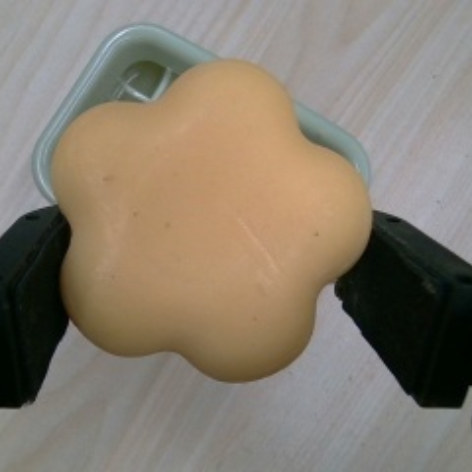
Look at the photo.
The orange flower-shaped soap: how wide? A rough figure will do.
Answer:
60 mm
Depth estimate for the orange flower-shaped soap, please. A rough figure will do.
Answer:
78 mm
